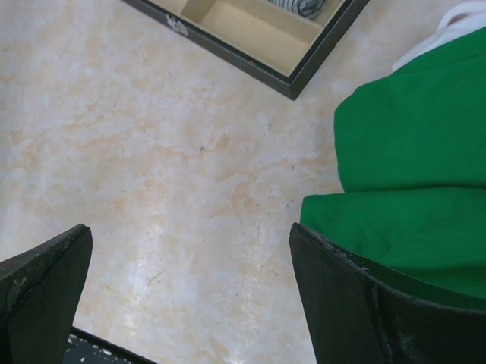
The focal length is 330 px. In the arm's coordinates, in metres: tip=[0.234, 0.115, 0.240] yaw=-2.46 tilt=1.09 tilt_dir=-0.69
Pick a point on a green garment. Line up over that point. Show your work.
Green garment: at (424, 215)
Spot straight below the gripper: (271, 239)
Offset right in the picture ≈ 0.117 m
Offset up in the picture ≈ 0.011 m
Picture right, in the arm's axes = (cos(yaw), sin(yaw)) = (cos(-2.46), sin(-2.46)) = (-0.777, -0.630)
Picture up, in the arm's axes = (-sin(yaw), cos(yaw)) = (0.630, -0.777)
Move = offset right × picture right + offset up × picture up = 0.117 × (-0.777, -0.630) + 0.011 × (0.630, -0.777) = (-0.084, -0.082) m
Target = tip + move = (0.234, 0.115) + (-0.084, -0.082) = (0.150, 0.033) m
Distance to move = √((-0.084)² + (-0.082)²) = 0.117 m
Already lined up (within 0.02 m)? 0.117 ≥ 0.02, so no
